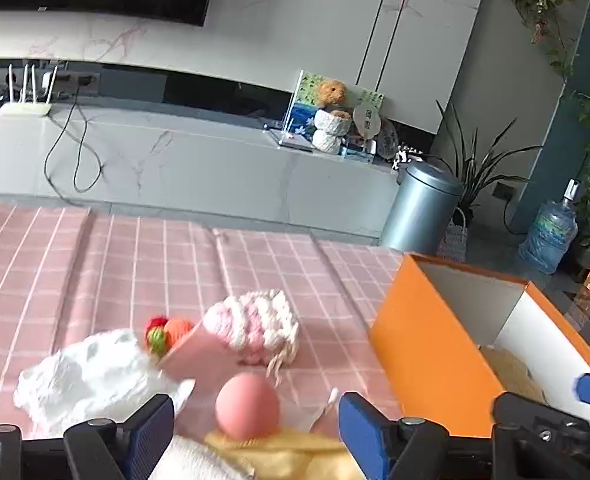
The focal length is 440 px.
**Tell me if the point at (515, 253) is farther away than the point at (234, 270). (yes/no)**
Yes

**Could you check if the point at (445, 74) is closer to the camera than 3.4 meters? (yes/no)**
Yes

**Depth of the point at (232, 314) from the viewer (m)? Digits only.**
0.43

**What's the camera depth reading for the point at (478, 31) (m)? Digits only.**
1.83

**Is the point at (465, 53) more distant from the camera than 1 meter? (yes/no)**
Yes

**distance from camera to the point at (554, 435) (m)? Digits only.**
0.14

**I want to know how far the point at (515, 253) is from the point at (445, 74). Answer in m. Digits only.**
1.14

